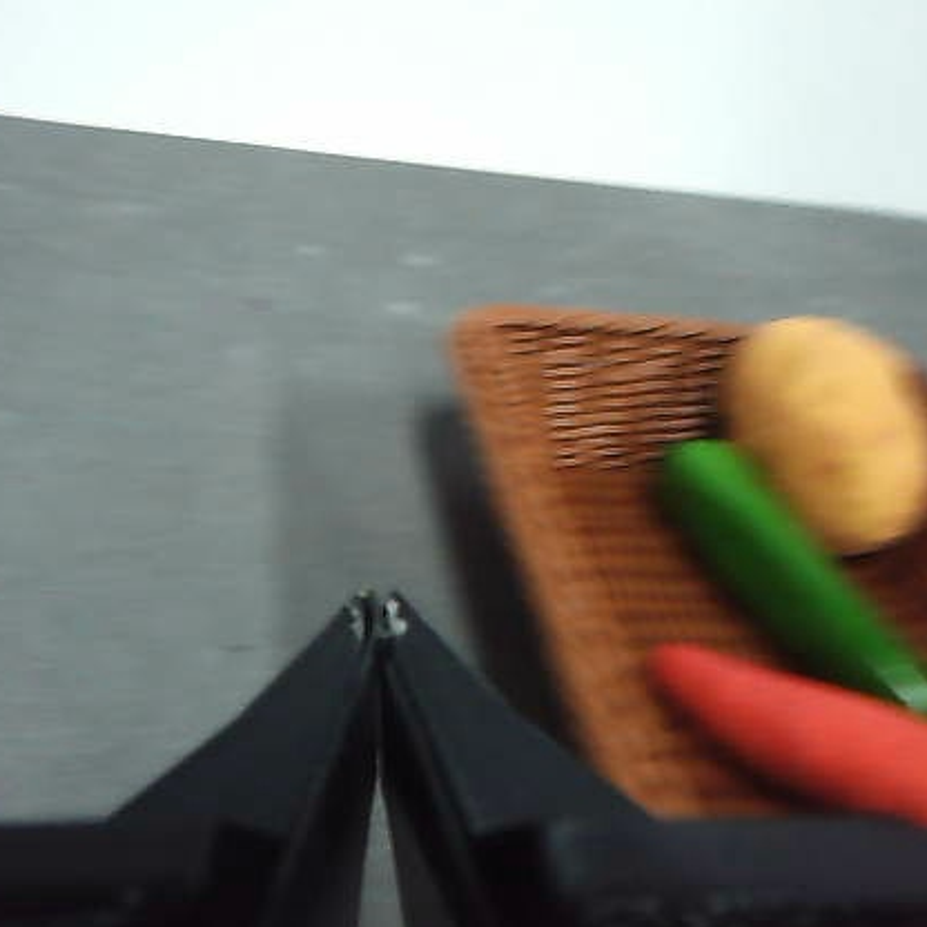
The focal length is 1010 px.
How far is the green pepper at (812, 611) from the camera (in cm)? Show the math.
Physical span ≈ 3.0 cm
Opposite edges: (777, 644), (848, 579)
Apparent span = √((848 − 777)² + (644 − 579)²) = 96 px
Depth = focal length × physical span ÷ apparent span = 1010 × 3.0 ÷ 96 = 31.6 cm
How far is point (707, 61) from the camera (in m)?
0.748
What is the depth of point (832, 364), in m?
0.363
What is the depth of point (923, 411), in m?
0.381
